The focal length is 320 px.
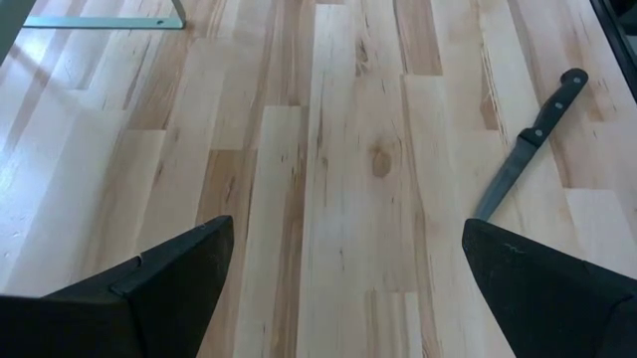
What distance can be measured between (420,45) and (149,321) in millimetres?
360

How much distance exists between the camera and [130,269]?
0.227 ft

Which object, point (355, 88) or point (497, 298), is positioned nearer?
point (497, 298)

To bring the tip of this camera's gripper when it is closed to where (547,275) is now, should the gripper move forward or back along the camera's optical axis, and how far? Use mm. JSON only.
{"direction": "back", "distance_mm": 37}

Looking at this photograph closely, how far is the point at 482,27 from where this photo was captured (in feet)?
1.17

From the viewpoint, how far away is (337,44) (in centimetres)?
34.5

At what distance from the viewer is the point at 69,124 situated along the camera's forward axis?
0.992 ft

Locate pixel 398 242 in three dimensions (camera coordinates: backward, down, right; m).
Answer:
(-0.256, 0.048, 0.062)

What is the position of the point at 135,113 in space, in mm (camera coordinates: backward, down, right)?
(-307, -66, -178)

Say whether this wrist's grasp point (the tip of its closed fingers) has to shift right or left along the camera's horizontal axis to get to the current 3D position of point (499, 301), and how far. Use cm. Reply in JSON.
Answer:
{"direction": "right", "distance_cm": 4.0}

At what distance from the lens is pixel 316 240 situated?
0.26 metres

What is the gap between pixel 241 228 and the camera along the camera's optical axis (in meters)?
0.26

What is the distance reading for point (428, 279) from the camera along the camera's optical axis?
0.801 feet

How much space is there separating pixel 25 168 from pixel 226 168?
0.18 m

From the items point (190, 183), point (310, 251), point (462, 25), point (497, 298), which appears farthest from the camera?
point (462, 25)

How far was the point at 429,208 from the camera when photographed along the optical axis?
0.879 feet

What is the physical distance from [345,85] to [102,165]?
0.779ft

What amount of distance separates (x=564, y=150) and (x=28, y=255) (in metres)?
0.46

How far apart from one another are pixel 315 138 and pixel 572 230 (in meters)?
0.23

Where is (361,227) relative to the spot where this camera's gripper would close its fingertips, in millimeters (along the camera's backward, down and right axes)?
(-151, 17, 23)

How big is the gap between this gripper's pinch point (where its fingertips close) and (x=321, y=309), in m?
0.15

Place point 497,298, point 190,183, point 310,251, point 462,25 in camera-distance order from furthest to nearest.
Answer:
point 462,25 → point 190,183 → point 310,251 → point 497,298

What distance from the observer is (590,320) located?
63mm

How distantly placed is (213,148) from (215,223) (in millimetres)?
206

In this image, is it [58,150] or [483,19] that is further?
[483,19]

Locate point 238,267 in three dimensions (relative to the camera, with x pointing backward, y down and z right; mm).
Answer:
(-248, 66, -64)

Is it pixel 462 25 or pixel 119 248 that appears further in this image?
pixel 462 25
